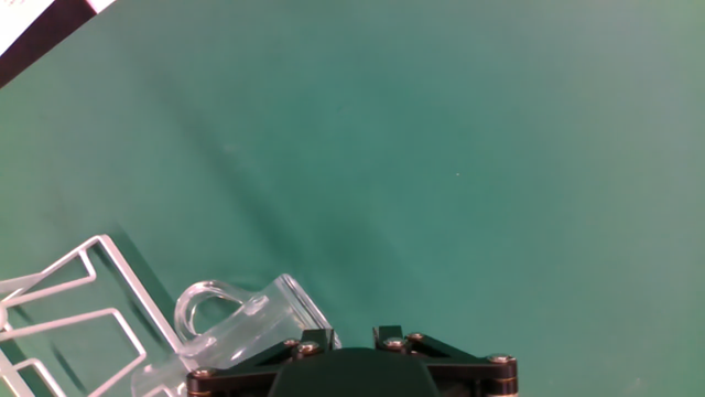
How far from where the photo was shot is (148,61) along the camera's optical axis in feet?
1.34

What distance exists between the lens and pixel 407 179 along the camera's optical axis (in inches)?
16.29

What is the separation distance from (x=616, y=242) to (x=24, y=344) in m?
0.50

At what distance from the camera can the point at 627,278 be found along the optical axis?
0.42 metres

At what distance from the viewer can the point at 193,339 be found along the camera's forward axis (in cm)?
41.3

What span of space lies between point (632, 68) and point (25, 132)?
1.650 feet

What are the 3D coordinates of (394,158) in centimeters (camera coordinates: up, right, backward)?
(3.9, 3.2, -41.3)

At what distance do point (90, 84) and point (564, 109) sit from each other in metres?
0.39

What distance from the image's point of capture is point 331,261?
414 millimetres

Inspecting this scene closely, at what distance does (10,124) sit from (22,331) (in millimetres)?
171

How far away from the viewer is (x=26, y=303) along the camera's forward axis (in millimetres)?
411

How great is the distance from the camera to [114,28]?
16.03 inches

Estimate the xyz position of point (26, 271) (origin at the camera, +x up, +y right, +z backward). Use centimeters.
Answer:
(-5.4, -27.2, -41.1)

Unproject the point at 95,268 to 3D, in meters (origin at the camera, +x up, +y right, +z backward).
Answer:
(-0.052, -0.215, -0.412)

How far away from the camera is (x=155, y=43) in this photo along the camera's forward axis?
0.41 meters

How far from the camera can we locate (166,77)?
0.41 metres

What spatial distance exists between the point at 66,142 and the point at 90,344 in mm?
167

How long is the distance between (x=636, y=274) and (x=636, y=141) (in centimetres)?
11.0
